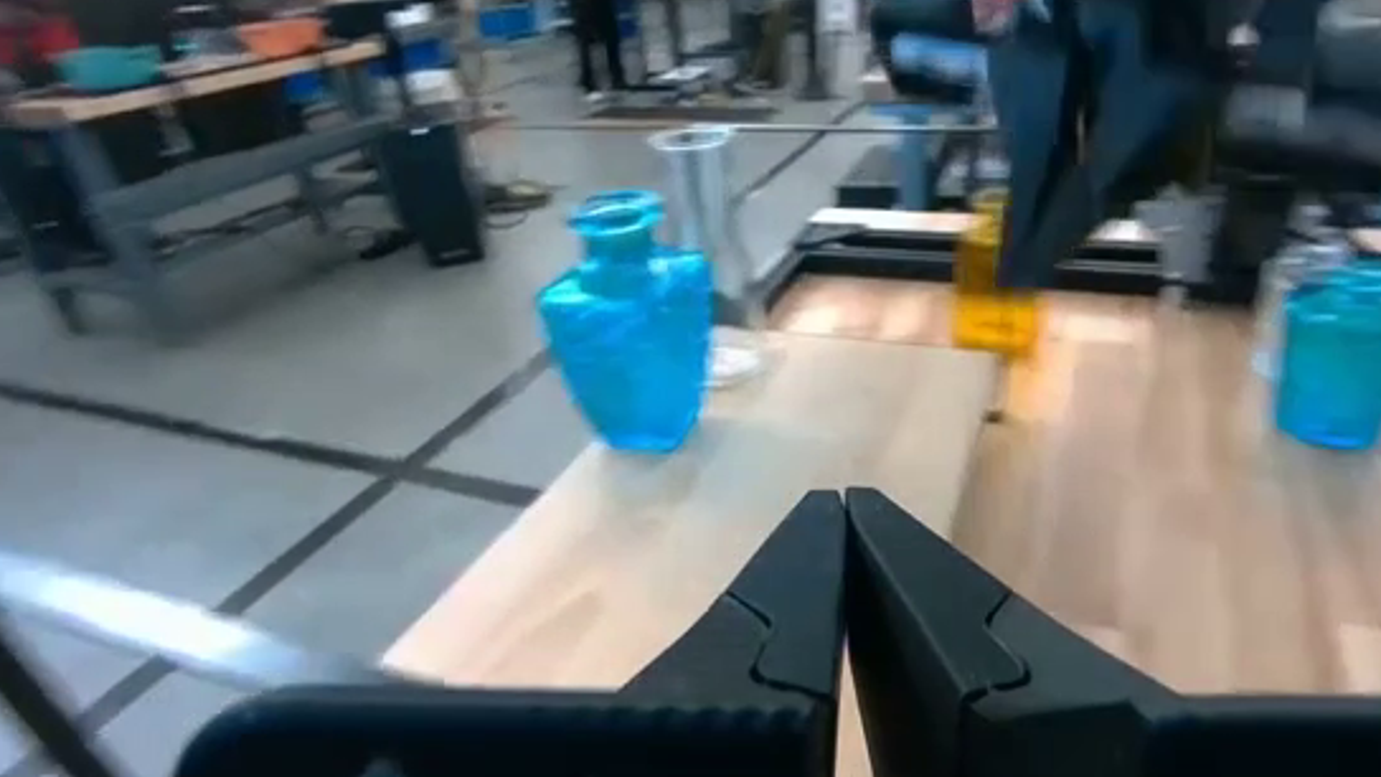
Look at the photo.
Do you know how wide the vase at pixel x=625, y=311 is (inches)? Approximately 3.4in.
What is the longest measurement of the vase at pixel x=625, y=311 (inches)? Approximately 5.2in.
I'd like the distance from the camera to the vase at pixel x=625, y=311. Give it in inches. Approximately 15.2in.
